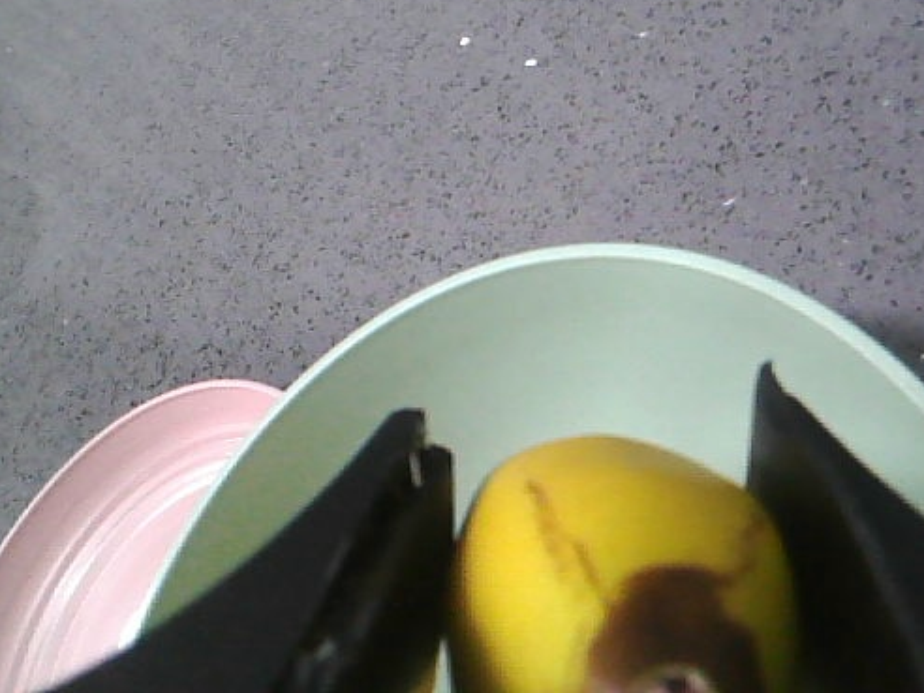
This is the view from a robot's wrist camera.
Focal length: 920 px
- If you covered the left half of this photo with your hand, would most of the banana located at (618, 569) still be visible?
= yes
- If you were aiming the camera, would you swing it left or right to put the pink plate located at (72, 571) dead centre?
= left
